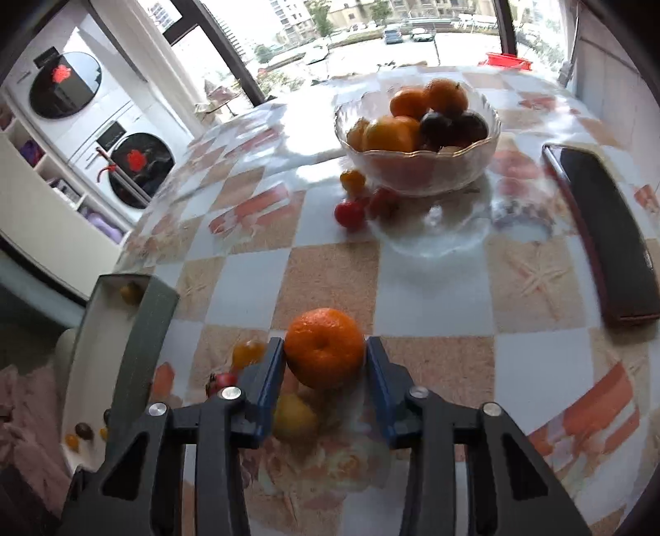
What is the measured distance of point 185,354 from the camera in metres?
0.174

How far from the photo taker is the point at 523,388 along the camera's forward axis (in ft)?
0.280

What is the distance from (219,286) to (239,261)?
0.026 m

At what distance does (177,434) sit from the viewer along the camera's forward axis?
6.2cm

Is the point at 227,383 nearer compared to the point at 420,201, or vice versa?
the point at 227,383

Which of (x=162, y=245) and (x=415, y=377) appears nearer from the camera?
(x=415, y=377)

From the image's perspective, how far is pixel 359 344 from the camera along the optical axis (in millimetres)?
110

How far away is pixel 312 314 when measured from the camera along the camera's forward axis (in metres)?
0.116

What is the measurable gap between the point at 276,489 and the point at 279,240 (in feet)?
0.561

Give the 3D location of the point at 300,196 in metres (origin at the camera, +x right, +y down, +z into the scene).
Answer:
(-0.019, -0.073, 0.209)

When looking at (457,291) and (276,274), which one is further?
(276,274)

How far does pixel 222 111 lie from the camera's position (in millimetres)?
1271

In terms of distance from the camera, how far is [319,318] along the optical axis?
0.112 m

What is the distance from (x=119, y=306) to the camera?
0.254 metres

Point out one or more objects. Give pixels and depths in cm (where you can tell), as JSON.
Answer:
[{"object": "black phone", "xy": [606, 230]}, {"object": "green stem", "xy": [212, 378], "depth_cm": 13.1}, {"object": "round yellow-green fruit", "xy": [294, 417], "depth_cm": 10.3}, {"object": "clear scalloped glass bowl", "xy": [417, 181]}, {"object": "checked tablecloth", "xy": [433, 288], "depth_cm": 12.9}, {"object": "small yellow-orange tomato", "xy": [247, 353], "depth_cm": 13.1}]

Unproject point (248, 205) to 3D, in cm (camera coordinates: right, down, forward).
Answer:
(-7.4, -7.5, 23.5)

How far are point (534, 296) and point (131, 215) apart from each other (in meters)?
1.562

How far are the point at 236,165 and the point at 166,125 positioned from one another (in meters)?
1.623
